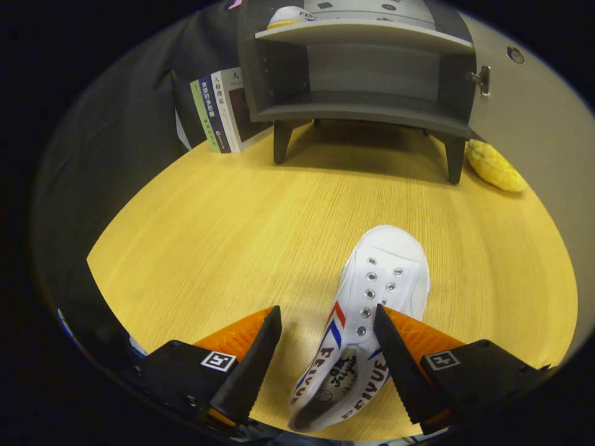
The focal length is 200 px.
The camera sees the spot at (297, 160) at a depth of 35.1 centimetres.
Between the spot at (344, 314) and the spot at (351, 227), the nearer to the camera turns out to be the spot at (344, 314).
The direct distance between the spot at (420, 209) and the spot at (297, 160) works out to 23.0 centimetres.
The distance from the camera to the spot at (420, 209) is 23.1 centimetres.
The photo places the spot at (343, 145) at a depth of 36.2 centimetres.
